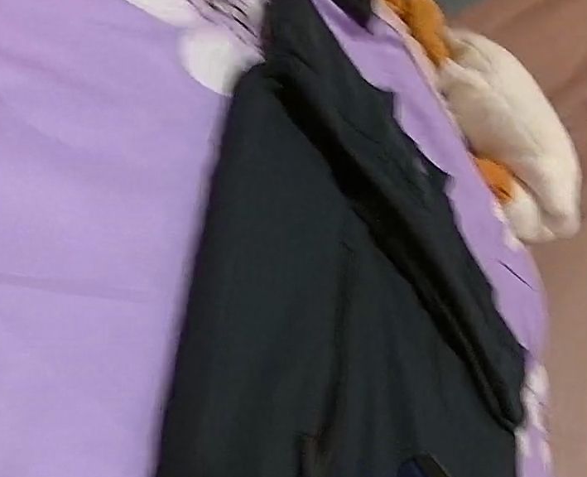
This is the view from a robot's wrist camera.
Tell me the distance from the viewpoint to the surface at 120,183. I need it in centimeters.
In this image, the depth of the surface at 120,183 is roughly 18.5 cm.
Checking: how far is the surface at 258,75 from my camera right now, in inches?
The surface at 258,75 has a depth from the camera of 13.3 in.
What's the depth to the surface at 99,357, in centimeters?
From the lens, the surface at 99,357 is about 14.1 cm away.
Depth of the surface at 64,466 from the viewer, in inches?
The distance between the lens and the surface at 64,466 is 4.5 in.
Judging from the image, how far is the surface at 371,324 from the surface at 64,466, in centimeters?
Taking depth into account, the surface at 371,324 and the surface at 64,466 are 21.1 cm apart.
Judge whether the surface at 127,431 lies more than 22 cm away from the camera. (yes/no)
No.
